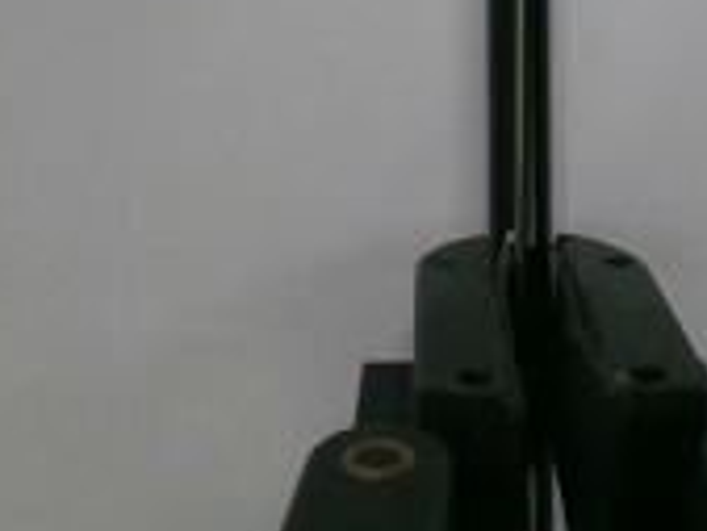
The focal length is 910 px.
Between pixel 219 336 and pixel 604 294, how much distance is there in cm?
5.0

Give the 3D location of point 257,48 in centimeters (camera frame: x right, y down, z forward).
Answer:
(-1.2, -2.7, 11.4)

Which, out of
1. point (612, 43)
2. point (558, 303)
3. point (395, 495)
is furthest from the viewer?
point (612, 43)

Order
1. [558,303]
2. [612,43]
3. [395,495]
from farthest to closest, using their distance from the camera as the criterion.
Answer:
[612,43]
[558,303]
[395,495]

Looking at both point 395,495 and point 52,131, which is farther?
point 52,131

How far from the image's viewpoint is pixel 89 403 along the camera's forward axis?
0.375 feet

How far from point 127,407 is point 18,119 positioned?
0.038 meters

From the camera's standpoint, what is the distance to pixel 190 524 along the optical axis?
113 millimetres

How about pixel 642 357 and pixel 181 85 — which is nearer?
pixel 642 357

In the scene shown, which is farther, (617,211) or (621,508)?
(617,211)

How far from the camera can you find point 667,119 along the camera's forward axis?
0.358ft

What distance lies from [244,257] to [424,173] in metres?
0.024

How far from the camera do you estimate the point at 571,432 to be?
83mm

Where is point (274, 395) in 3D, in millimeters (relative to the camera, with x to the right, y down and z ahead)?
(-9, 16, 112)

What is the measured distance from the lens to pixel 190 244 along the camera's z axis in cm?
11.4

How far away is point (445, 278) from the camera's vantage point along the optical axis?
0.090 m

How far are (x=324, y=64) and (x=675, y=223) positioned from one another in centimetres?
4.8

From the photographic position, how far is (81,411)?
0.114 meters

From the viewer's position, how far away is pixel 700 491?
6.6cm

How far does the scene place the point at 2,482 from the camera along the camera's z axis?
11.5 cm

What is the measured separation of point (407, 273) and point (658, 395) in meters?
0.045

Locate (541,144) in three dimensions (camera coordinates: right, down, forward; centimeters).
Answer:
(2.3, -1.5, 10.9)
